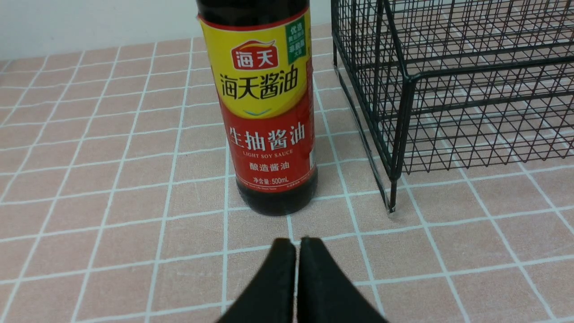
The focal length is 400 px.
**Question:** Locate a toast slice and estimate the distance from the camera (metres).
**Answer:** No toast slice in view

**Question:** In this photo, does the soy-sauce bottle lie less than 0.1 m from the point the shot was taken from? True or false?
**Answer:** False

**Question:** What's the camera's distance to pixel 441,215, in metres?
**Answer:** 0.301 m

